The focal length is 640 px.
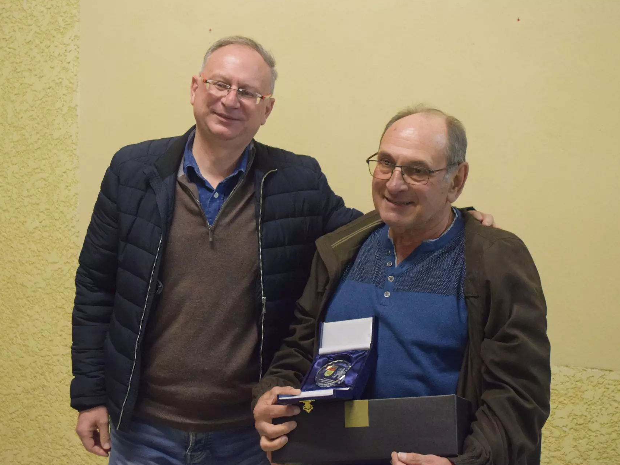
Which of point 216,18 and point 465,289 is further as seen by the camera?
point 216,18

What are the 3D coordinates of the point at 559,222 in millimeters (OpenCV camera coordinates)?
(728, -30, 1882)

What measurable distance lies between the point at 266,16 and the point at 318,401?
1399 millimetres

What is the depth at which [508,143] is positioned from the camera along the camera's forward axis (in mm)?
1912

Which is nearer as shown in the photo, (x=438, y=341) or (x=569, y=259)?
(x=438, y=341)

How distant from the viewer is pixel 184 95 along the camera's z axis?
7.37ft

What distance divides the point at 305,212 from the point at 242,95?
0.32 m

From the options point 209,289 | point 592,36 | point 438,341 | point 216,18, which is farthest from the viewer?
point 216,18

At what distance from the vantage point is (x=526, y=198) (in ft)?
6.25

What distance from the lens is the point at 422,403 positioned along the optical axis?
1.13m

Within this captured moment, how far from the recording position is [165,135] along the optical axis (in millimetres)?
2271

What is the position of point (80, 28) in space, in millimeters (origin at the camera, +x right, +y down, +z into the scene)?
(-848, -753, 2338)

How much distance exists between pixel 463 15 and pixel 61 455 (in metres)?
2.18

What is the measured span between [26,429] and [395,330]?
6.33ft

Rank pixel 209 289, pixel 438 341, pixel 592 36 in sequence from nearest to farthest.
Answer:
pixel 438 341, pixel 209 289, pixel 592 36

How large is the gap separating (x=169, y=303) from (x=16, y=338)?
1338 mm

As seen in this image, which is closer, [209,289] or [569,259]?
[209,289]

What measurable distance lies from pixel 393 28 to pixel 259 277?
97 centimetres

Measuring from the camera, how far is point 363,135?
2.05 meters

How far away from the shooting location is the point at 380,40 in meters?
2.01

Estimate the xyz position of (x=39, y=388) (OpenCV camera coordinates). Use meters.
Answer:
(-1.07, 0.61, 2.49)

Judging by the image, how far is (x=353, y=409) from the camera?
3.81 feet

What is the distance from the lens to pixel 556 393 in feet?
6.27
